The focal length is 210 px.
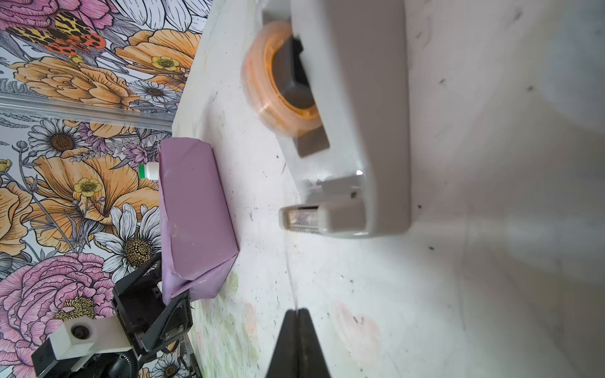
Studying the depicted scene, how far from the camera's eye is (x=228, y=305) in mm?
333

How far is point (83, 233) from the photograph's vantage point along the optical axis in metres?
0.688

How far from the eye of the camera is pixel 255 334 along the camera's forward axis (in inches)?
9.95

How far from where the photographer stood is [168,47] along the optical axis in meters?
0.462

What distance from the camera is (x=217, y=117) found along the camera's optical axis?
0.330 meters

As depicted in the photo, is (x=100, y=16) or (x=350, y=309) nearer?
(x=350, y=309)

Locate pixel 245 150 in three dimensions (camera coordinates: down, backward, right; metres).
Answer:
(-0.053, -0.246, -0.059)

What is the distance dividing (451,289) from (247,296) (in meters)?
0.233

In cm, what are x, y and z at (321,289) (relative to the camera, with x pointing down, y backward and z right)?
(6.0, -15.2, 1.8)

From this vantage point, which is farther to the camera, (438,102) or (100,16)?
(100,16)

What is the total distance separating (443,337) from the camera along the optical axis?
0.293ft

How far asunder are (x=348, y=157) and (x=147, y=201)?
91.4 centimetres

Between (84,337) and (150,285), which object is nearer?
(84,337)

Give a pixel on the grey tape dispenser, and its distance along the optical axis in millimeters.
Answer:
(360, 131), 79 millimeters

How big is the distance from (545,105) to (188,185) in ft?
1.040

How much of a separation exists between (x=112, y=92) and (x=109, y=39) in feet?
0.836

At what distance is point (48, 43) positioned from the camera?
16.90 inches

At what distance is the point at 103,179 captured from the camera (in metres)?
0.722
